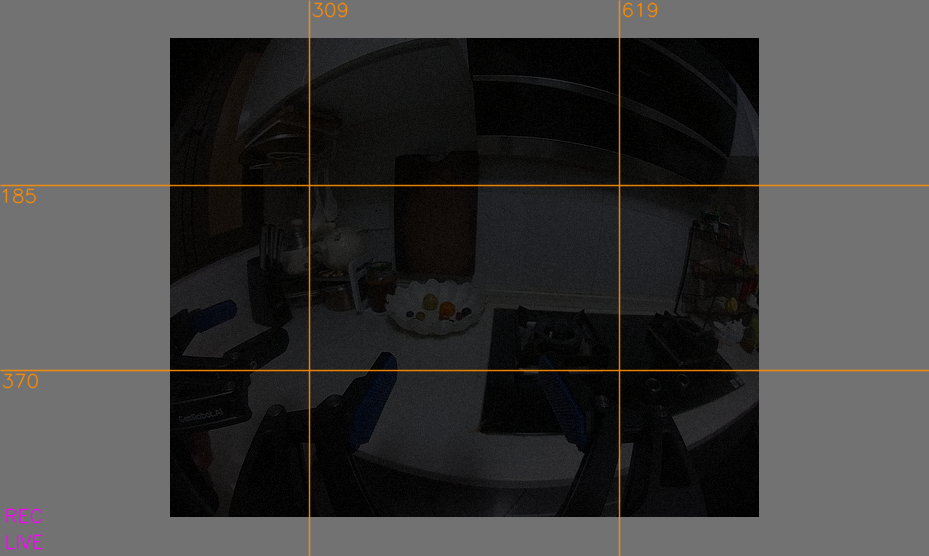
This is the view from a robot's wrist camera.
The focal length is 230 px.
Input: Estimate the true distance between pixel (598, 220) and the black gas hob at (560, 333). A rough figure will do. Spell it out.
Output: four hundred two millimetres
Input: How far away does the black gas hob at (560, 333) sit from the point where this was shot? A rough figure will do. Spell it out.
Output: four hundred seventy-seven millimetres
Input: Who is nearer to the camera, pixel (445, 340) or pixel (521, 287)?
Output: pixel (445, 340)
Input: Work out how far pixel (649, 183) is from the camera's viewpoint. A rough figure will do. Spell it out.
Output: five hundred twenty millimetres
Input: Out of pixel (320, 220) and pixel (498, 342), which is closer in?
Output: pixel (498, 342)
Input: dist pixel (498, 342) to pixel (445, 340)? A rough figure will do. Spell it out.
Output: one hundred thirty-one millimetres
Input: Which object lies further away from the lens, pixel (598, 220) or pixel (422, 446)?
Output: pixel (598, 220)
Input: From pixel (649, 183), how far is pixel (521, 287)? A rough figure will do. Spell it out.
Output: six hundred four millimetres
